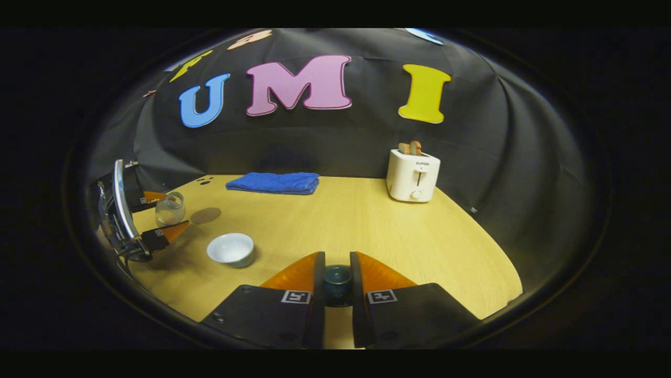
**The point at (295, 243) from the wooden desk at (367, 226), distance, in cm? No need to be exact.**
About 17 centimetres

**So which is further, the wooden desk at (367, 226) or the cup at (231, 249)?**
The wooden desk

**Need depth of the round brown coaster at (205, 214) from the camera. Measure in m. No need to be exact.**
About 0.40 metres

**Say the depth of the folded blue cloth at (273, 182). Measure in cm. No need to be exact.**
About 60 centimetres

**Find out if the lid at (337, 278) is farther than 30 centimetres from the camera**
No

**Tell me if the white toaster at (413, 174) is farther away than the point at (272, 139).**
No

